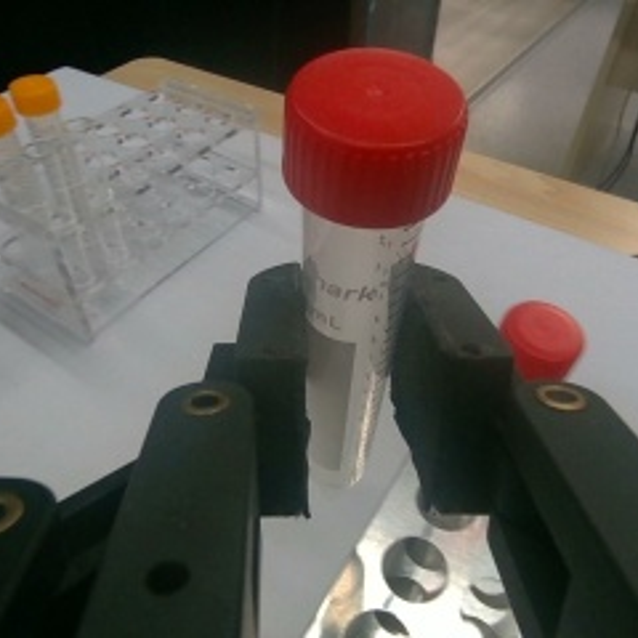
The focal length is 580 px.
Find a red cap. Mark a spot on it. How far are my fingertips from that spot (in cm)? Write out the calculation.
Where the fingertips would meet: pixel (353, 352), depth ≈ 11.2 cm
Red cap: pixel (376, 107), depth ≈ 6.1 cm
Ahead = object depth - fingertip depth = 6.1 - 11.2 = -5.1 cm
Right of the fingertips ≈ -0.2 cm
Down from the fingertips ≈ -2.9 cm
Distance = sqrt(ahead^2 + right^2 + down^2) = sqrt((-5.1)^2 + (-0.2)^2 + (-2.9)^2) = 5.9 cm
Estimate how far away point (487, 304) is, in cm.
33.9
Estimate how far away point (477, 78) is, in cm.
219.4
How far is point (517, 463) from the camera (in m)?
0.073
